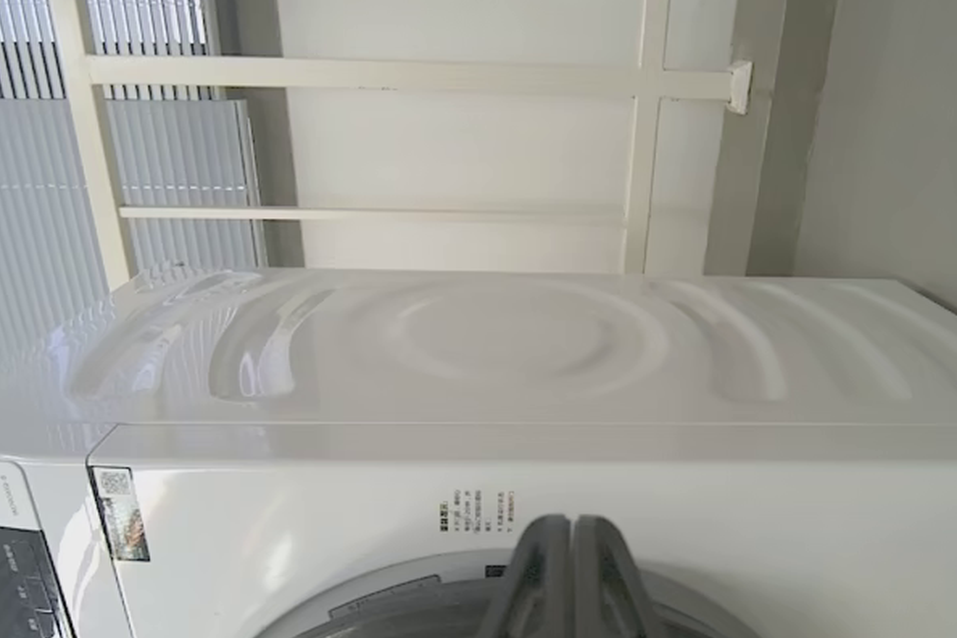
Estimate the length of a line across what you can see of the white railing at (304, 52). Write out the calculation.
True size ≈ 81.2 cm
Opposite edges: (59, 59), (663, 42)
Apparent size = √((663 − 59)² + (59 − 42)²) = 604 px
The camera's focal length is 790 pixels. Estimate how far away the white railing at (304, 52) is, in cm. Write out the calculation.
Depth = focal length × true size / apparent size = 790 × 81.2 / 604 = 106.2 cm
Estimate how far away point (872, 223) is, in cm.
93.8
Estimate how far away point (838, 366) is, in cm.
58.1
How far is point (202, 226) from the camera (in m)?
1.21
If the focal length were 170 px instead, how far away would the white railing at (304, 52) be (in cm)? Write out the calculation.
Depth = focal length × true size / apparent size = 170 × 81.2 / 604 = 22.9 cm
